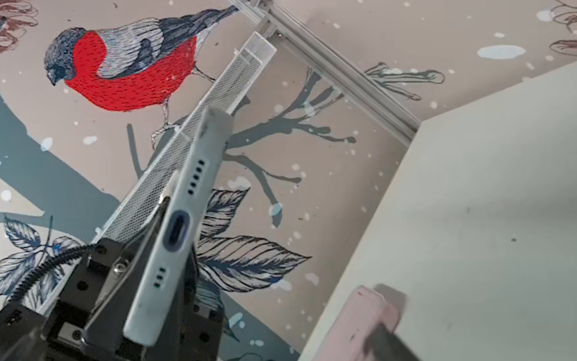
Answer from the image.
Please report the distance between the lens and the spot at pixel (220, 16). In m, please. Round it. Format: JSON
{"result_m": 0.87}

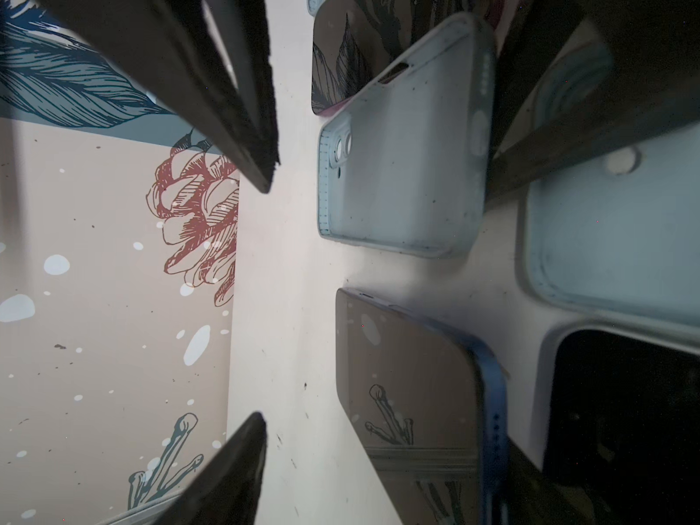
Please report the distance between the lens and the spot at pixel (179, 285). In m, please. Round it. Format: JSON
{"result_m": 0.45}

